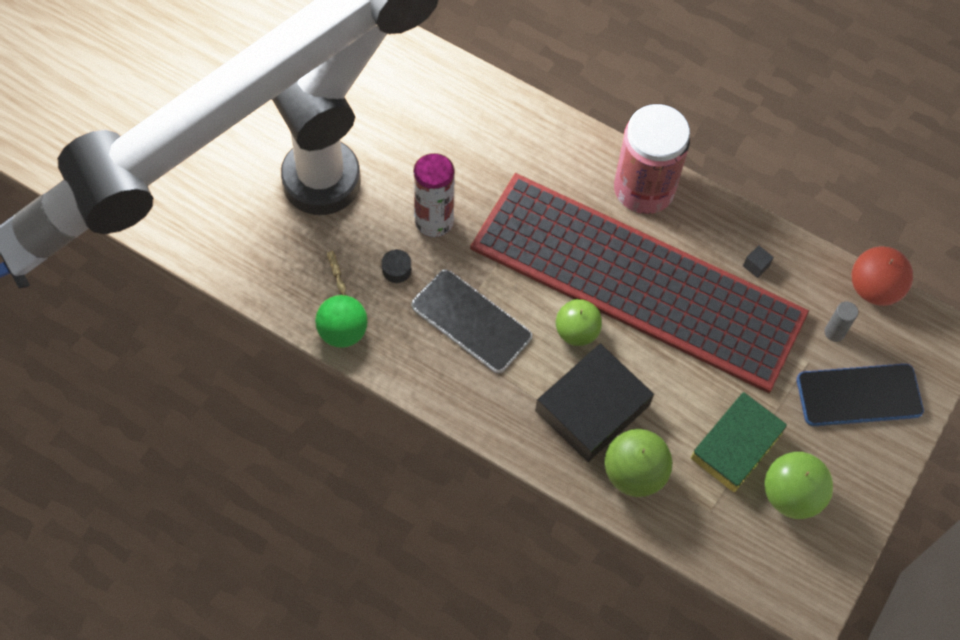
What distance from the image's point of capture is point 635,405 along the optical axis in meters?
1.752

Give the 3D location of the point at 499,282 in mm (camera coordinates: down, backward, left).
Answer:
(-49, -1866, -26)

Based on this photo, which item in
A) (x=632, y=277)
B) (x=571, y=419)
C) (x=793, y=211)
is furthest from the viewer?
(x=793, y=211)

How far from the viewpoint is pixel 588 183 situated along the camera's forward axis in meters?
1.936

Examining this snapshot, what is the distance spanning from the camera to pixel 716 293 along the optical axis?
184.9 centimetres

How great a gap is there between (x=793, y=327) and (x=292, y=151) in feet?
2.308

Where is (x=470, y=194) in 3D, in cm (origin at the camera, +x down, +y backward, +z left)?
(-17.1, -192.3, 1.3)

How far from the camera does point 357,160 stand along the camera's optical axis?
1.903m

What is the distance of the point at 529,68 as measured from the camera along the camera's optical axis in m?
3.132

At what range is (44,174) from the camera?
6.292 feet

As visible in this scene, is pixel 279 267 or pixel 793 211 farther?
pixel 793 211

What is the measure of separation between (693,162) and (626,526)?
4.805 feet

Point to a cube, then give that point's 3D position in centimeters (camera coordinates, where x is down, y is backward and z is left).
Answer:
[758, 261], at (-7.7, -186.1, -36.7)

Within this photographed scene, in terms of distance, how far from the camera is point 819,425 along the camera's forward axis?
1.787m

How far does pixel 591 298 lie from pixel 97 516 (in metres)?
1.260

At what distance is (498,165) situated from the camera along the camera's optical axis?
1.944m

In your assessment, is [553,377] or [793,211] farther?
[793,211]

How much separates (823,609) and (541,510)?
1047 millimetres

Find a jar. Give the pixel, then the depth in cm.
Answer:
(652, 159), 179.4 cm
